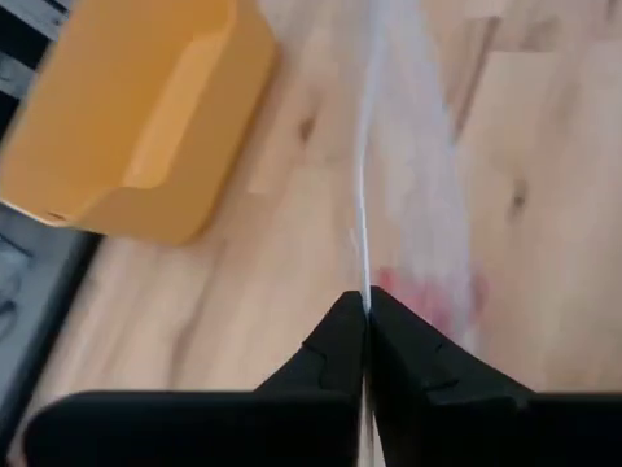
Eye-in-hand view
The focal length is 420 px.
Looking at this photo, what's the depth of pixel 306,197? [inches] The picture puts pixel 306,197 at a depth of 13.8 in.
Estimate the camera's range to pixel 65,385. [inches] Pixel 65,385 is at a depth of 17.0 in.
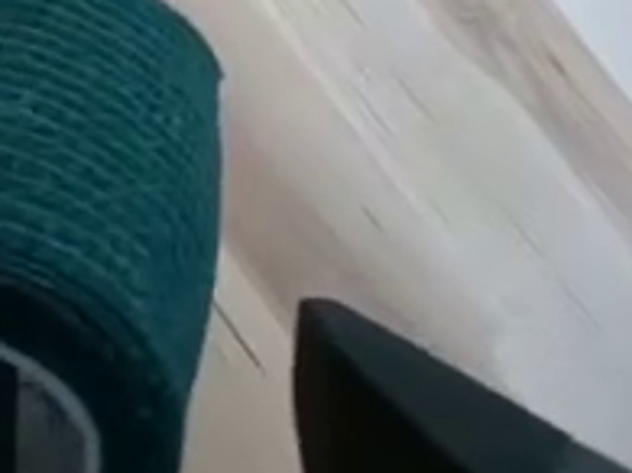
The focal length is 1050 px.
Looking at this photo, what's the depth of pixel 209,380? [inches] The picture puts pixel 209,380 at a depth of 6.1 in.
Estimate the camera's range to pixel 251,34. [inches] Pixel 251,34 is at a depth of 7.6 in.
